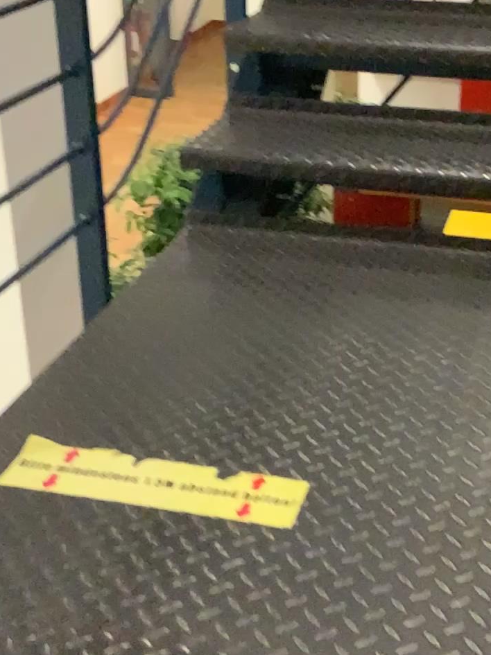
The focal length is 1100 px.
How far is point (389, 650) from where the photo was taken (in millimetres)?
1183

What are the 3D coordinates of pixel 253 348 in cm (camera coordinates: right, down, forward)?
(1, 3, 181)

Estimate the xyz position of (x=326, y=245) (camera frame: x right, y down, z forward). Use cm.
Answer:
(16, -16, 217)

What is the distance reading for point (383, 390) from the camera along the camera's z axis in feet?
5.51

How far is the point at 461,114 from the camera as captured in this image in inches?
91.0

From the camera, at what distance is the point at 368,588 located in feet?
4.18

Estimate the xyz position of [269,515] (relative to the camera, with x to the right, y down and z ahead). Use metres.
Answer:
(0.03, 0.23, 1.39)

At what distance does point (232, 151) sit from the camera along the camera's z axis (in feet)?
7.46

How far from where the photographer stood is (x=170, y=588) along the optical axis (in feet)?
4.23

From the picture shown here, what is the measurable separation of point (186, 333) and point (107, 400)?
0.25 meters

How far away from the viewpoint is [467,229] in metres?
2.10

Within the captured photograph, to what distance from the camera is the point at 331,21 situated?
8.15 ft

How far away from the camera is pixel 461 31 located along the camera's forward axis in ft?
7.82
